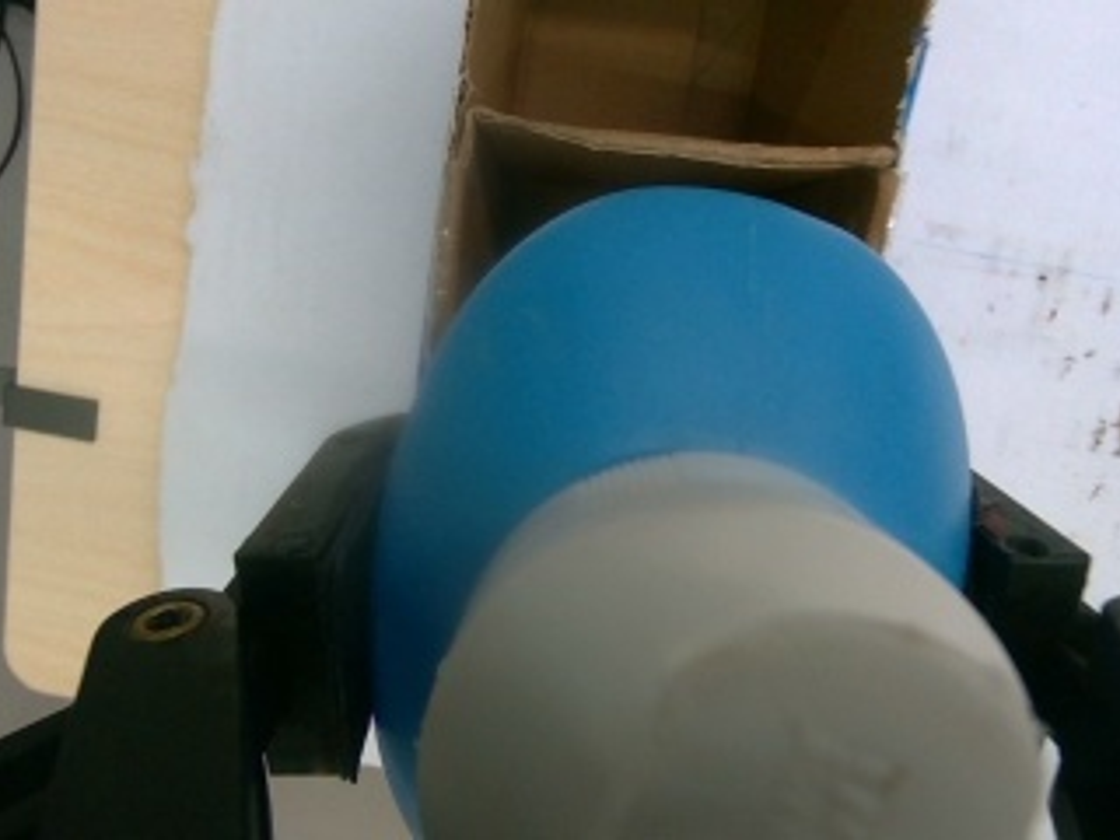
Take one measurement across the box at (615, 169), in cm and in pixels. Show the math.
Actual span ≈ 9.9 cm
Opposite edges: (446, 169), (894, 169)
Apparent span = 894 - 446 = 448 px
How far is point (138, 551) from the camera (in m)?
0.376
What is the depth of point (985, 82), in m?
0.318
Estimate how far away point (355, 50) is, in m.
0.321
